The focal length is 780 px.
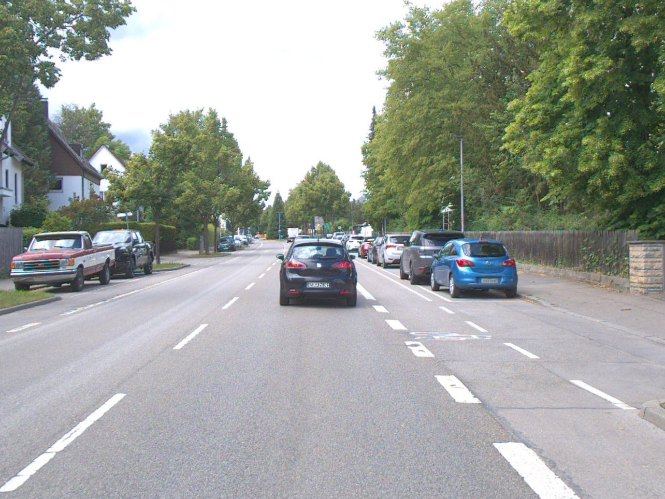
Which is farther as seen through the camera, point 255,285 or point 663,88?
point 255,285

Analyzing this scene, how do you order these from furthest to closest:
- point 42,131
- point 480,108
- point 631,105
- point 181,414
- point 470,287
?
point 42,131 > point 480,108 > point 470,287 > point 631,105 > point 181,414

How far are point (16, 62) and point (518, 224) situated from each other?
2108 cm

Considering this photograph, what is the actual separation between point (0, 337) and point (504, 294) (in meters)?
13.2

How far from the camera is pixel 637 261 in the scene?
19.0 meters

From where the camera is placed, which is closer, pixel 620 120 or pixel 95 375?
pixel 95 375

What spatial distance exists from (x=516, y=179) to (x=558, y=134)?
57.7 ft

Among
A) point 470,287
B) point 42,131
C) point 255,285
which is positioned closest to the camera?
point 470,287

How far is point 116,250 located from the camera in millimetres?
28672

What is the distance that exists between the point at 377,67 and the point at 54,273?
92.6 feet

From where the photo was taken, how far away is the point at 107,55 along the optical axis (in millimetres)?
20135

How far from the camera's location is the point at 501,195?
3843cm

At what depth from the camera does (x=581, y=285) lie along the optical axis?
21.4 metres

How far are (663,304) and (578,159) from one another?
559 cm

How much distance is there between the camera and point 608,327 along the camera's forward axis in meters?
13.8

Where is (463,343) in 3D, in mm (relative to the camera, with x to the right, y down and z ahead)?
(1925, 1314, 11497)

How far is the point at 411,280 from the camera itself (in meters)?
27.1

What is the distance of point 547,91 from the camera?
71.6 ft

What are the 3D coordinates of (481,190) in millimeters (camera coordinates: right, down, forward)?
(7414, -2827, 38901)

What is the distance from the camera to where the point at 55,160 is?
187 ft

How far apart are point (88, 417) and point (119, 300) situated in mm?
13344

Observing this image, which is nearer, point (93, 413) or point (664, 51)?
point (93, 413)

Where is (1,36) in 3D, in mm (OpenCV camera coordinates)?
(-7625, -4663, 17848)
